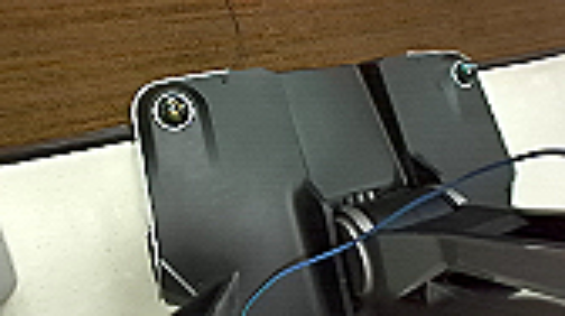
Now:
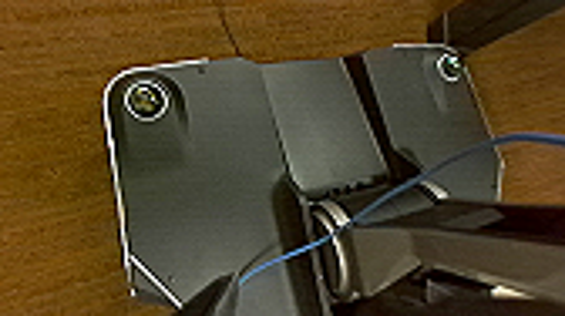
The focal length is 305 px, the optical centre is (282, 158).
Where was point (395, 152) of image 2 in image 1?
[412, 159]
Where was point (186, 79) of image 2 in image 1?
[210, 88]
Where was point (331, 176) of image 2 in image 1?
[350, 182]
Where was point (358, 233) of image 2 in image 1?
[383, 240]
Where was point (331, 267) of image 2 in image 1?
[354, 271]
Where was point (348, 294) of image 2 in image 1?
[371, 297]
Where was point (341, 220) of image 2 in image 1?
[365, 226]
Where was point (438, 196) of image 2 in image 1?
[458, 203]
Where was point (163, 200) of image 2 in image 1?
[191, 207]
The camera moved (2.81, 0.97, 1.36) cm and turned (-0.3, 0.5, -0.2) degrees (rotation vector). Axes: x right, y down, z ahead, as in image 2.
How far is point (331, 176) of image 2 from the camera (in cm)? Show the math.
Match in image 1: (350, 182)
Lens distortion: small
With the camera's turn undone = (350, 182) rotated by (0.3, -0.5, 0.2) degrees = (347, 181)
Disparity in x = 347 − 331 = 16 px
Pixels from centre = 347 − 282 = 65 px
Depth = (focal length × move right − pixels from centre × move ahead) / disparity = (305 × 2.81 − 65 × 1.36) / 16 = (857.05 − 88.4) / 16 = 768.65 / 16 = 48.0 cm
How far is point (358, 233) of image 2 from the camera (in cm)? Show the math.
Match in image 1: (383, 240)
Lens distortion: small
With the camera's turn undone = (383, 240) rotated by (0.3, -0.5, 0.2) degrees = (380, 238)
Disparity in x = 380 − 358 = 22 px
Pixels from centre = 380 − 282 = 98 px
Depth = (focal length × move right − pixels from centre × move ahead) / disparity = (305 × 2.81 − 98 × 1.36) / 22 = (857.05 − 133.28) / 22 = 723.77 / 22 = 32.9 cm
